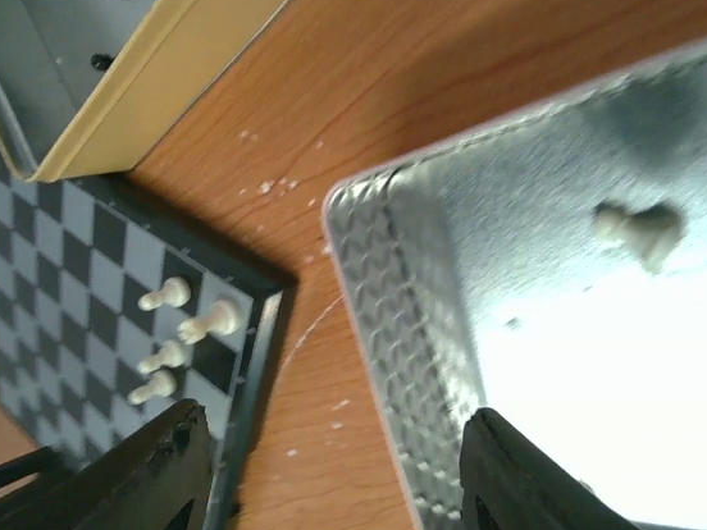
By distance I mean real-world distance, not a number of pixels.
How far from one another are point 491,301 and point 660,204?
0.064 m

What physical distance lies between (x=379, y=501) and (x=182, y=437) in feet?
0.658

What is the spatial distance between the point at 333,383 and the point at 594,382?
118 millimetres

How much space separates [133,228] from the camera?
275 mm

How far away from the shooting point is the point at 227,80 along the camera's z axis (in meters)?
0.234

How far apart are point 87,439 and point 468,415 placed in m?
0.304

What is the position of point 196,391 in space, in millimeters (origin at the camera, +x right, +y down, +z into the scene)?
(-89, 71, 281)

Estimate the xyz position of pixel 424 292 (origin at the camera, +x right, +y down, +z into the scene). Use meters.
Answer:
(0.029, 0.011, 0.205)

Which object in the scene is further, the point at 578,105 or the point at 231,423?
the point at 231,423

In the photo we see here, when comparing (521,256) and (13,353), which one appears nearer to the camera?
(521,256)

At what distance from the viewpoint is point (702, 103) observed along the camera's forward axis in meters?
0.144

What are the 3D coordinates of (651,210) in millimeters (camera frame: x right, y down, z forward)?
(92, -17, 157)

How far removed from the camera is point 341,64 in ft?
0.661

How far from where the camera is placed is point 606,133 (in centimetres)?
15.8

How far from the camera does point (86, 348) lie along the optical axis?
1.104 feet

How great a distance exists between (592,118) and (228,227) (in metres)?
0.174

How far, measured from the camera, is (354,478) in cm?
25.8

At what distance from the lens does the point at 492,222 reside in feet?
0.603

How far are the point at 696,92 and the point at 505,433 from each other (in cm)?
12.4

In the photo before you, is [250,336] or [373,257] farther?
[250,336]

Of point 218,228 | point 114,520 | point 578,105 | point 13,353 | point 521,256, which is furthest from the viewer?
point 13,353

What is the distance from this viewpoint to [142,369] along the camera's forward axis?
0.868ft

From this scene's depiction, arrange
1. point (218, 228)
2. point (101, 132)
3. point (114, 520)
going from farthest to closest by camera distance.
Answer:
1. point (218, 228)
2. point (101, 132)
3. point (114, 520)
